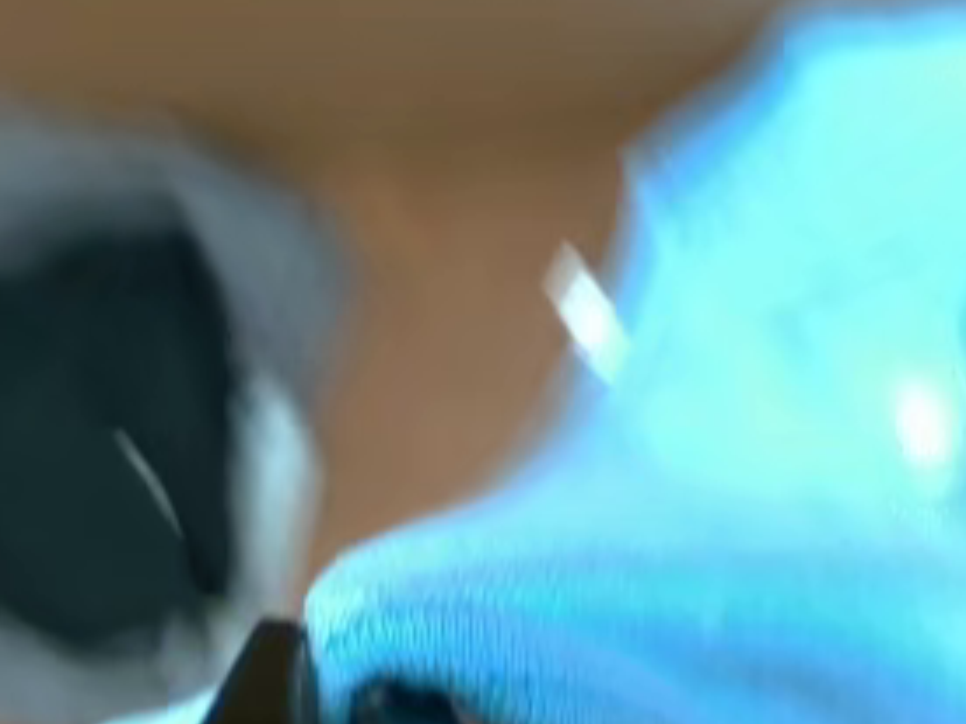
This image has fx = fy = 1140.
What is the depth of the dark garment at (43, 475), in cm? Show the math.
Physical size: about 17.0 cm
Opposite edges: (43, 260), (43, 631)
Size in pixels = 631 - 260 = 371 px
Depth = focal length * physical size / size in pixels = 1140 * 17.0 / 371 = 52.2 cm
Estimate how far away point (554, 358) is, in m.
0.576
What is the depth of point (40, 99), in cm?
59.9
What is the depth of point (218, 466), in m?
0.511
